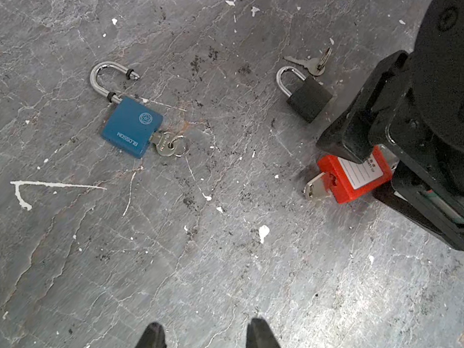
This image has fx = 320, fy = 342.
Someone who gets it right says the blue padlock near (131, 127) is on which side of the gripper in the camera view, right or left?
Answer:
left
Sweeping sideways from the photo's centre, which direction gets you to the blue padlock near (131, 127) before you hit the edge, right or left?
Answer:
left
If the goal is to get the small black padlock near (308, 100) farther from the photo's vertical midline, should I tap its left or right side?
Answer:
left
